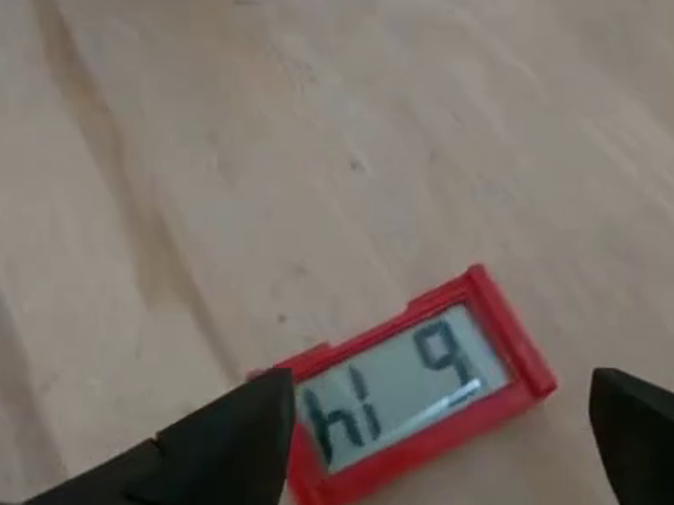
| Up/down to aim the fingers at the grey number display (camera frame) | Down |
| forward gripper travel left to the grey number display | 0.015 m |
